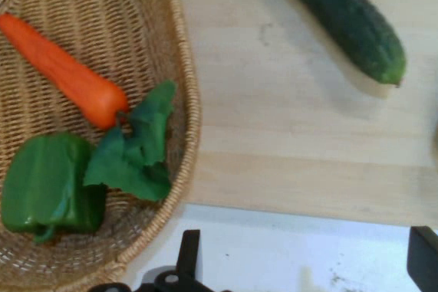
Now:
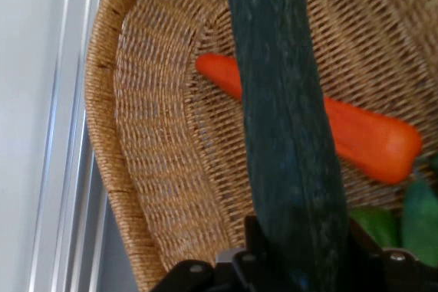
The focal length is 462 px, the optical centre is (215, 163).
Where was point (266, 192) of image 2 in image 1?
moved
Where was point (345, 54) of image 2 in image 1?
[104, 40]
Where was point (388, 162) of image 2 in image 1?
[98, 109]
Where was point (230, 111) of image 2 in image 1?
[14, 63]
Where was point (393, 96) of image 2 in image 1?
[125, 75]
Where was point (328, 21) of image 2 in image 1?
[99, 15]
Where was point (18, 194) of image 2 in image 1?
out of view
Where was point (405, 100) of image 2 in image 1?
[131, 79]
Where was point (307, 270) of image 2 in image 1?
out of view
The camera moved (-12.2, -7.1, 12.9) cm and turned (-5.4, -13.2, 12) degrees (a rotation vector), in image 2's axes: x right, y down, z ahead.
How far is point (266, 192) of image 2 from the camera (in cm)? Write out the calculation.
In image 1: it moved, so can't triangulate
Depth ~ 15.7 cm
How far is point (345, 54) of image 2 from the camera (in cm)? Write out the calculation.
In image 1: (104, 40)
Lens distortion: small
With the camera's turn undone = (104, 40) rotated by (5.4, 13.2, -12) degrees = (183, 12)
Disparity in x = 183 - 345 = -162 px
Pixels from centre = 183 - 215 = -32 px
Depth = (focal length * move right - pixels from centre * move ahead) / disparity = (462 * (-12.2) - (-32) * 12.9) / (-162) = (-5636.4 - (-412.8)) / (-162) = -5223.6 / (-162) = 32.2 cm
